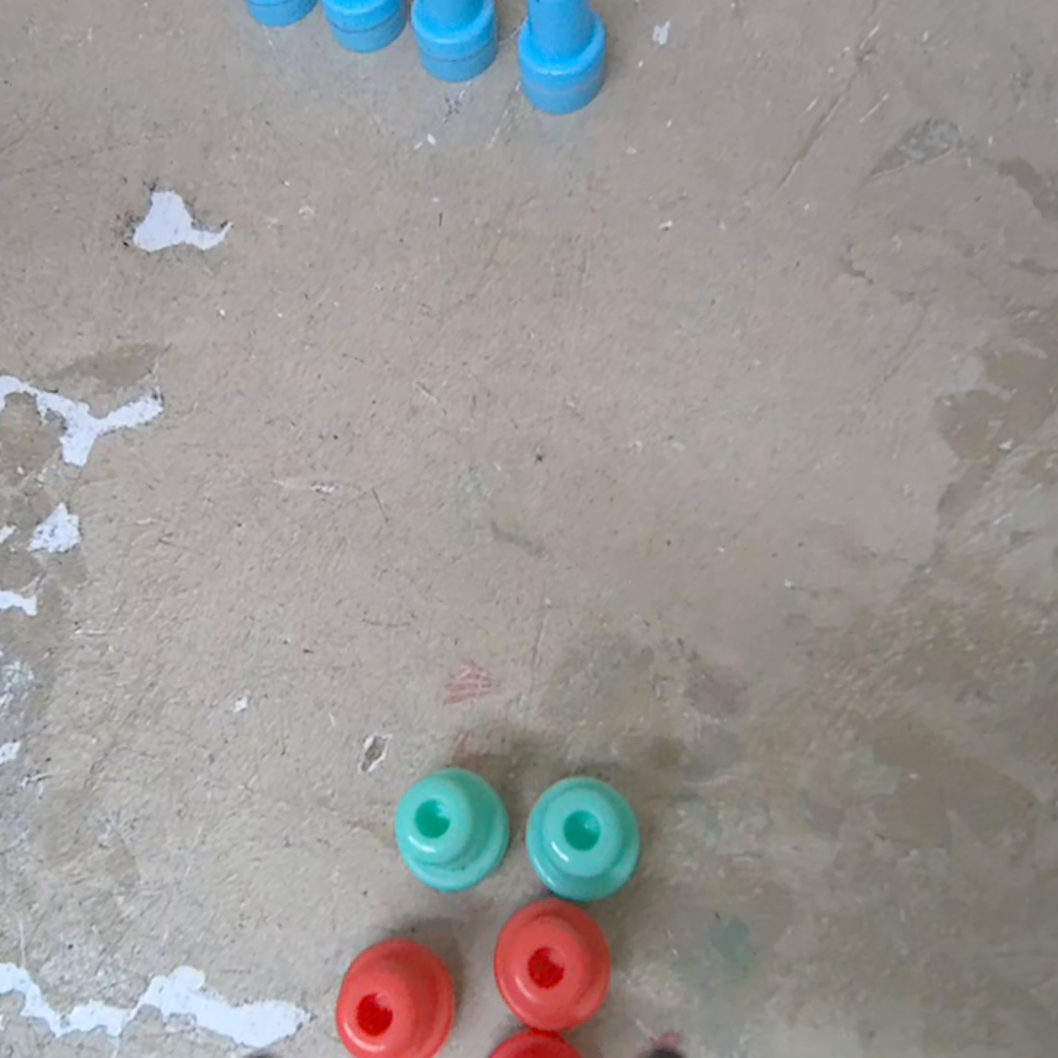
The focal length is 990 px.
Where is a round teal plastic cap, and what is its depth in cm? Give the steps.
Position in the image: (579, 829)
Opposite edges: (528, 838), (639, 838)
Size in the image = 639 - 528 = 111 px
Actual size: about 2.3 cm
Distance from the camera = focal length * actual size / size in the image = 990 * 2.3 / 111 = 20.5 cm
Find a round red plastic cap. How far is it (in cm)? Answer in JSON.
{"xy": [393, 987], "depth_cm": 20.1}
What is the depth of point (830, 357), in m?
0.27
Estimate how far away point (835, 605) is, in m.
0.25
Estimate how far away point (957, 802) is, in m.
0.23
